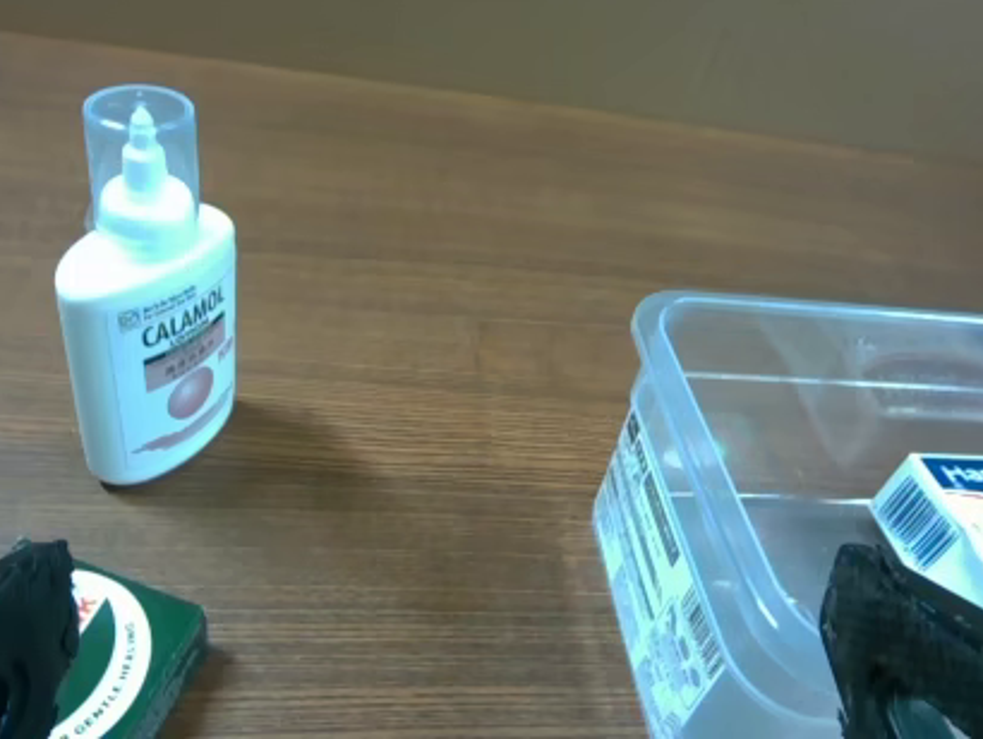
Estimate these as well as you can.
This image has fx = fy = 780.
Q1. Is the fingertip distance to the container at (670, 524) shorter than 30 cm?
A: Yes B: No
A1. A: Yes

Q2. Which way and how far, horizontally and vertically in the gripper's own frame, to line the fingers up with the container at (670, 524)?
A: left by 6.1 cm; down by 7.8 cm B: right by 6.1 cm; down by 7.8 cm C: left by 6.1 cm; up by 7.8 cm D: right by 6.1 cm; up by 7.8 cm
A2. B: right by 6.1 cm; down by 7.8 cm

